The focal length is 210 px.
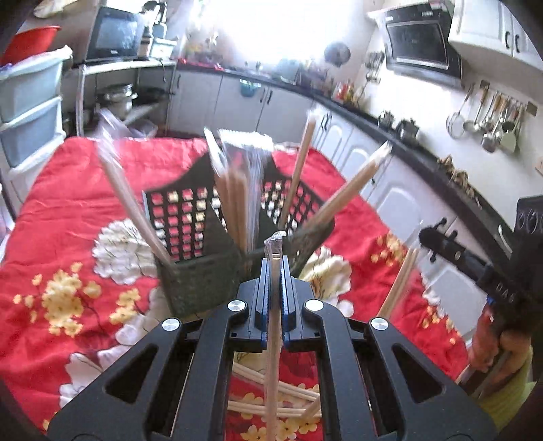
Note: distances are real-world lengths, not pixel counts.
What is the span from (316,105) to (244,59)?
1.017 metres

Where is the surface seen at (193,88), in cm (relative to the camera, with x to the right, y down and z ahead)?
(-66.1, -109.2, 146.1)

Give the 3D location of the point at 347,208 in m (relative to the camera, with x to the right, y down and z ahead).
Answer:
(0.172, -0.019, 0.449)

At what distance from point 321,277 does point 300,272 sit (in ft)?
0.121

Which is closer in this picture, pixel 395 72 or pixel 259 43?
pixel 395 72

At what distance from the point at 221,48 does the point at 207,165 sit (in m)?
2.233

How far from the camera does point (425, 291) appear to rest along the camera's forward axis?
0.321m

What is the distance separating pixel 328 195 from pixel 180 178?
0.373 m

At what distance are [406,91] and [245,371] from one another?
1917mm

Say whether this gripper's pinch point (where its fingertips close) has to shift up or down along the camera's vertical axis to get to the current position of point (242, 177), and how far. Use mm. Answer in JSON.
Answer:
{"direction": "up", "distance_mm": 51}

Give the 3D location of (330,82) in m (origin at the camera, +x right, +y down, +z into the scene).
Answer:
(0.643, -1.456, 1.878)

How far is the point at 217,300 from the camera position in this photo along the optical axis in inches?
7.89

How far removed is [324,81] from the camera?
6.145 ft

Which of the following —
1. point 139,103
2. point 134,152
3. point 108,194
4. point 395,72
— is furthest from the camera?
point 395,72

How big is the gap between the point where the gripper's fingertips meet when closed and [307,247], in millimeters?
103

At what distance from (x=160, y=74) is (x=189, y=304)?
1.945 metres

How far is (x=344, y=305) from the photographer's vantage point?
262 millimetres

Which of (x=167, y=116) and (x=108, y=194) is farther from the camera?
(x=167, y=116)

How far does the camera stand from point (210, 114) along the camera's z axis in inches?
64.86

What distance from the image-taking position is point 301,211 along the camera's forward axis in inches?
9.96

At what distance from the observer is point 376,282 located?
313 mm

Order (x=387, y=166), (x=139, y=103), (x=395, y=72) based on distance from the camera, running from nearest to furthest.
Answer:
(x=387, y=166), (x=139, y=103), (x=395, y=72)

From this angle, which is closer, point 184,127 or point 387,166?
point 387,166

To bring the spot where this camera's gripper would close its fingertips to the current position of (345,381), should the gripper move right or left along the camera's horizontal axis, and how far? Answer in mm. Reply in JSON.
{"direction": "right", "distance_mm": 21}

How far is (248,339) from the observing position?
0.219 ft

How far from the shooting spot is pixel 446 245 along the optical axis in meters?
0.122

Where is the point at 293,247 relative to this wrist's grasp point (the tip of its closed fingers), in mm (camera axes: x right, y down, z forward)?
(22, -5, 72)
